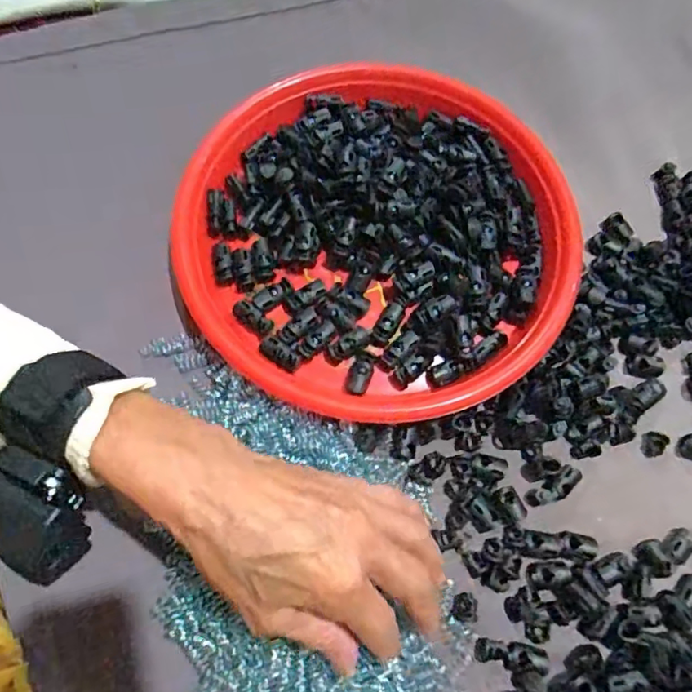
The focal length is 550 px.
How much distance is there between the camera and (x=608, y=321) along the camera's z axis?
36.1cm

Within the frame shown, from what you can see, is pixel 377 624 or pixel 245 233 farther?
pixel 245 233

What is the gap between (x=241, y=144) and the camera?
0.385 m

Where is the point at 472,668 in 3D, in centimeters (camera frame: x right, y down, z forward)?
(6.8, 17.3, 29.5)

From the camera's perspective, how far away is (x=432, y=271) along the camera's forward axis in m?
0.353

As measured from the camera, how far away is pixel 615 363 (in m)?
0.352

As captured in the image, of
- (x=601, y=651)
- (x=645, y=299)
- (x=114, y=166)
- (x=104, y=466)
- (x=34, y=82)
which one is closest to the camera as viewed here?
(x=104, y=466)

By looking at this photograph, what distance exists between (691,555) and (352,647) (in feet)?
0.672

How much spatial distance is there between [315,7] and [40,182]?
27.4 centimetres

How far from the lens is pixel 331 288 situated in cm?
35.7

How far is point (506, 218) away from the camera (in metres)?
0.367

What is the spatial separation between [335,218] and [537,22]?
28.9 cm

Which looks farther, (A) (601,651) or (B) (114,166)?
(B) (114,166)

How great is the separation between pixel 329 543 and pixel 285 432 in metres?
0.099

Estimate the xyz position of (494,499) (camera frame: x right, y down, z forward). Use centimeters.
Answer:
(8.6, 8.9, 32.0)

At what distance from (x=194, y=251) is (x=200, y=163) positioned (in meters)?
0.059

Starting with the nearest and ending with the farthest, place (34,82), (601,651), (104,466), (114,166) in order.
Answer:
(104,466), (601,651), (34,82), (114,166)

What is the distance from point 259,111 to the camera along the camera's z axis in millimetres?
384

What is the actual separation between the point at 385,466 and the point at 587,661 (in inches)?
5.75

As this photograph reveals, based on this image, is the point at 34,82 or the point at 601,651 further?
the point at 34,82

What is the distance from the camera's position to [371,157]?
36.5cm

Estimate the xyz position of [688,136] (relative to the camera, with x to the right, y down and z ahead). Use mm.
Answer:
(329, -201, 530)

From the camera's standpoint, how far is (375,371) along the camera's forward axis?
343 mm
